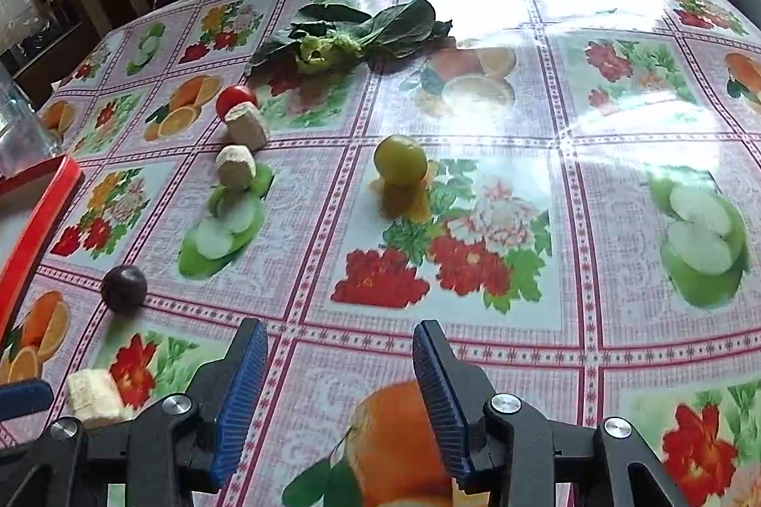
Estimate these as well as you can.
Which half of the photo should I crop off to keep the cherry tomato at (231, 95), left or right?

right

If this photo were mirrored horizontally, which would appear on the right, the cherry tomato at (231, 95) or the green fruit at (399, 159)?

the cherry tomato

